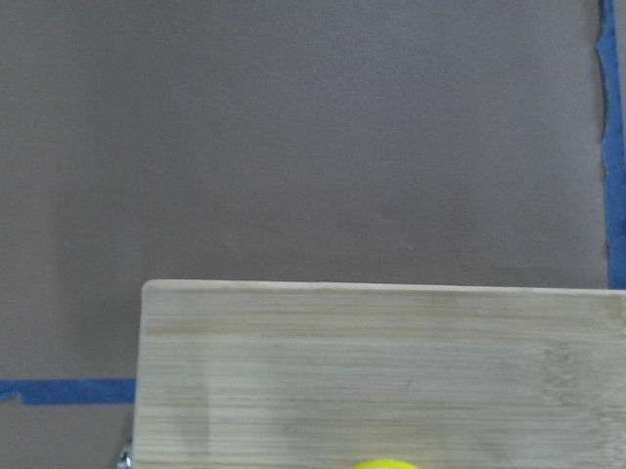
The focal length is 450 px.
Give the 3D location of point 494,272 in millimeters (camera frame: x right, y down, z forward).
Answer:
(75, 16, 187)

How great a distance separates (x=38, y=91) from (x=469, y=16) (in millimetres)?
190

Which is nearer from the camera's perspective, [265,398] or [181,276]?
[265,398]

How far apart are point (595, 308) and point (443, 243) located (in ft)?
0.197

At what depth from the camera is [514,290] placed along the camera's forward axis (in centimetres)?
17.1

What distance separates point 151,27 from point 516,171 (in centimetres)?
16.9

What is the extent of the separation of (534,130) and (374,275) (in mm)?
93

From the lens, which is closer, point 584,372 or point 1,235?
point 584,372

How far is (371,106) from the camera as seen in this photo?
19.4 centimetres

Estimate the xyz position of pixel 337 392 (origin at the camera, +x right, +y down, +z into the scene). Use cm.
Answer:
(0.9, 5.9, 16.6)

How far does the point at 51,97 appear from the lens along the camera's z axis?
7.64 inches

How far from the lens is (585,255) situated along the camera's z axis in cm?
18.8

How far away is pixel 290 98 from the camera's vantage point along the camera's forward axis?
19.4 cm

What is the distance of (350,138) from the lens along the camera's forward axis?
193 millimetres

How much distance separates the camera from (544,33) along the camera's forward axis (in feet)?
0.646

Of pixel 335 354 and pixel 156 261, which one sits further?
pixel 156 261

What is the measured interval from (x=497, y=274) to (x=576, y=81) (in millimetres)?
91

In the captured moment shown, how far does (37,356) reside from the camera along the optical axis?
0.603ft

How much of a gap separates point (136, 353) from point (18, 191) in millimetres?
85

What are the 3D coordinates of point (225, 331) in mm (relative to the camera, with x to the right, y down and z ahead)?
(-33, 37, 168)

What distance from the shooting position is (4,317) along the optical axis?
0.185 metres
